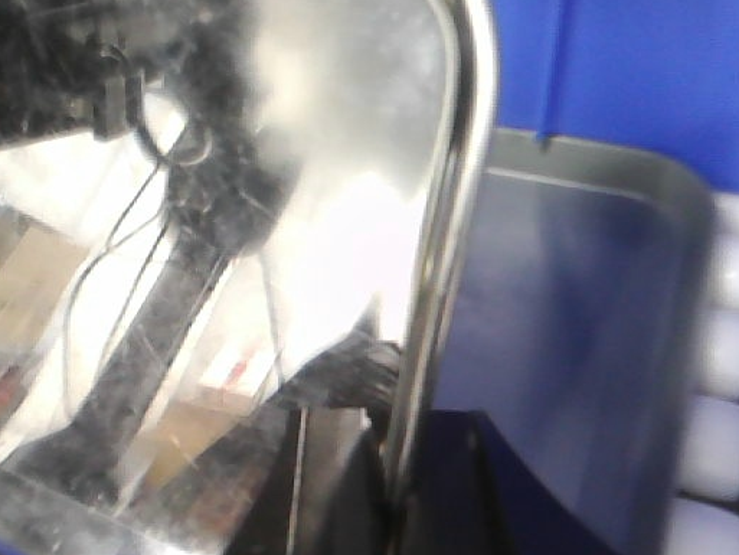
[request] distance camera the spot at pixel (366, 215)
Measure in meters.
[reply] About 0.139 meters.
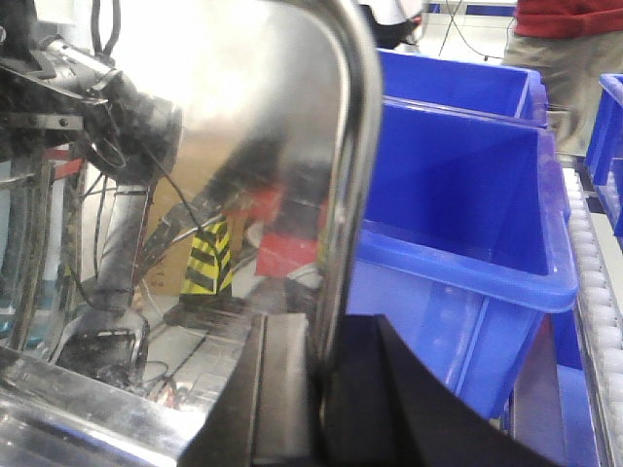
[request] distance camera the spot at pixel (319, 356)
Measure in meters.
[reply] About 0.103 meters.
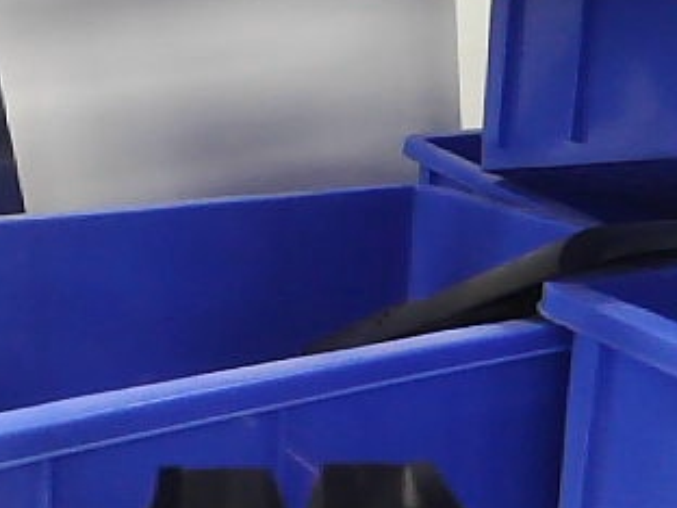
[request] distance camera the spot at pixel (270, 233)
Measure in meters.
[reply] About 0.770 meters.
